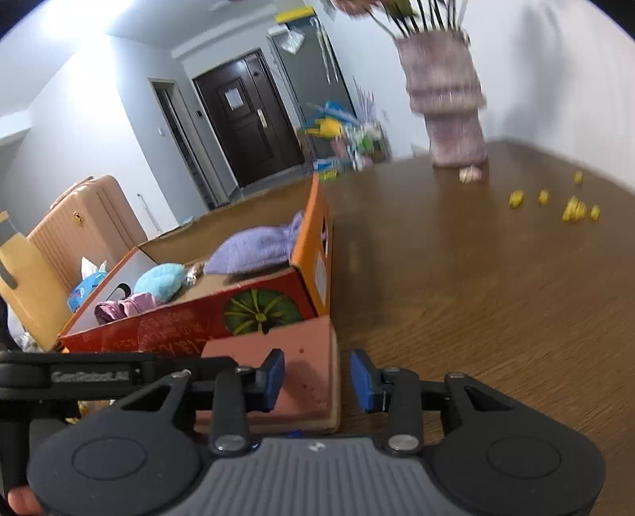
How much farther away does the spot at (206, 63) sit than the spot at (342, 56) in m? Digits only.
1.40

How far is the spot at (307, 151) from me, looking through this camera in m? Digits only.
3.96

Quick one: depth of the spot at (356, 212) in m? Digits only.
0.40

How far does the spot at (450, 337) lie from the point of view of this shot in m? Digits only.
0.18

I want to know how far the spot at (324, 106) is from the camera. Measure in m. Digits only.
2.50

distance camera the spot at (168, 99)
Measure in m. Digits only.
2.90

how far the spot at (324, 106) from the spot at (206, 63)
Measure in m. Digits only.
2.60

